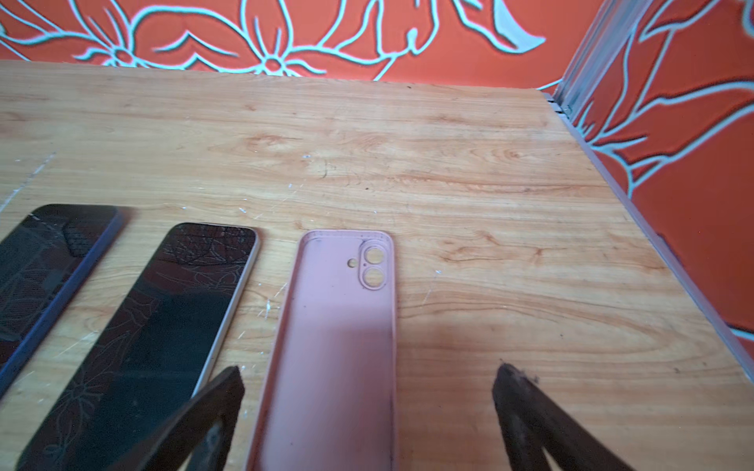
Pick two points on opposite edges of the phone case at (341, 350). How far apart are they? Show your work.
Real size: about 7.4 cm
Edge pixels: (273, 350), (395, 350)
Size in the image = 395 - 273 = 122 px
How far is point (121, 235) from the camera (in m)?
0.21
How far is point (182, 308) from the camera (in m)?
0.17
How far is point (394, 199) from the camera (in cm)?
24.6
